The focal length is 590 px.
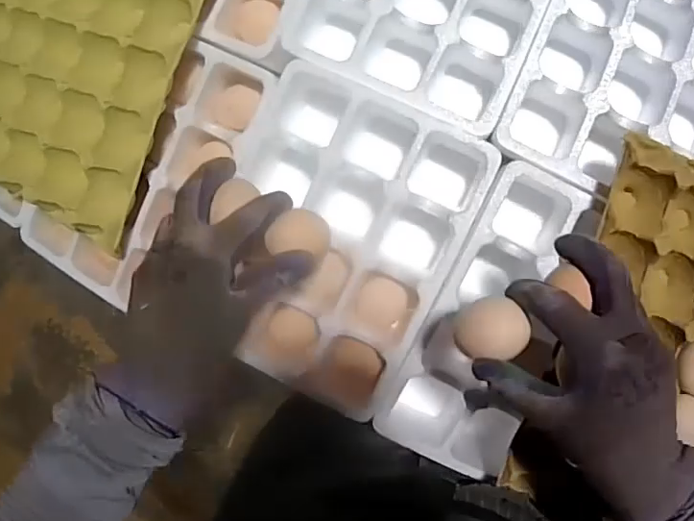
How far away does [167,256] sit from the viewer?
0.338 m

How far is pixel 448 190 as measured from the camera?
1.605 ft

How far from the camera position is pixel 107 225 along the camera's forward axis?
456mm

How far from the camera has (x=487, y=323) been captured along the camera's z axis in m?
0.341

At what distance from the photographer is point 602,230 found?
0.383 meters

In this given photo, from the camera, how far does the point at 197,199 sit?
14.02 inches

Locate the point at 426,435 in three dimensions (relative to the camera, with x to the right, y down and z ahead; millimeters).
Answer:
(65, 147, 476)

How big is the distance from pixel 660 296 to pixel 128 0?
500 mm

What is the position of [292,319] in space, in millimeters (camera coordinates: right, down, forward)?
(-45, 49, 486)

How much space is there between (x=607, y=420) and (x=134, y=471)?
10.34 inches

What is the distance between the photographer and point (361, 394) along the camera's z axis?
0.487 metres

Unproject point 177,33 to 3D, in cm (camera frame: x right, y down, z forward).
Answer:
(-13.5, -17.7, 42.9)

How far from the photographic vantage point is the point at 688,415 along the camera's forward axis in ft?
1.254

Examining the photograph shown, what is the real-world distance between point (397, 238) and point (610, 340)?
9.65 inches

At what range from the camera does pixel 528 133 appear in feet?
1.560
